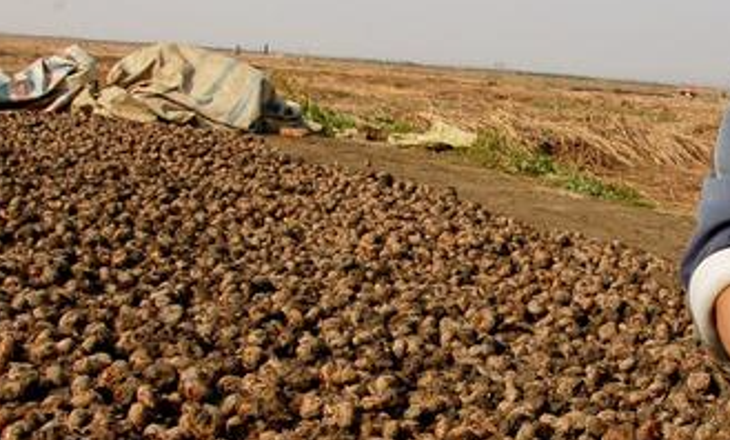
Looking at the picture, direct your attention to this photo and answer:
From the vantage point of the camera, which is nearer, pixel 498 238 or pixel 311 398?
pixel 311 398

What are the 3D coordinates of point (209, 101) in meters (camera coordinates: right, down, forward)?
(-1.42, -1.10, 10.65)

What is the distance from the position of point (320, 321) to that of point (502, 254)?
1.80 m

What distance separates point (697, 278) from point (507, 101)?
23.2 meters

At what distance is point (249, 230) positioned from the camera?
18.5ft

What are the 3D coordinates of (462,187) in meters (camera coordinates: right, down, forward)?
(0.72, -0.24, 8.19)

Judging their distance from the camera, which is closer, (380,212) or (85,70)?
(380,212)

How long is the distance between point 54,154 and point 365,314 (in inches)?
159

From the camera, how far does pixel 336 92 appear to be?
25.6 metres

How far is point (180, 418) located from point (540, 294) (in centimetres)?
209

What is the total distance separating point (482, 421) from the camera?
2.96m

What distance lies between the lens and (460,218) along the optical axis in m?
6.28

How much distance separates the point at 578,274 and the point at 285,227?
61.7 inches

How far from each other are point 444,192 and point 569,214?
0.84 metres

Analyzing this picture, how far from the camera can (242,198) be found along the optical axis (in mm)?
6518

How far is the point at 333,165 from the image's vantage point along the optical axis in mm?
8298

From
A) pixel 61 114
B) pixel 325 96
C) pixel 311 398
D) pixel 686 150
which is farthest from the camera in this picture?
pixel 325 96

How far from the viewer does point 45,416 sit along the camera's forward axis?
290 centimetres

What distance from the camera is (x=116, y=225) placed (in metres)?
5.34

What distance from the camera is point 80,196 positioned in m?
5.99

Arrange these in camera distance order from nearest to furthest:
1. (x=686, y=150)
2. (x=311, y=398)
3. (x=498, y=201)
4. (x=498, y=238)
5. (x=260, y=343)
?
(x=311, y=398), (x=260, y=343), (x=498, y=238), (x=498, y=201), (x=686, y=150)

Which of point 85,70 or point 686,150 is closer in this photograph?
point 85,70

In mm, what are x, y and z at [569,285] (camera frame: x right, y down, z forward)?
(899, 288, 4849)
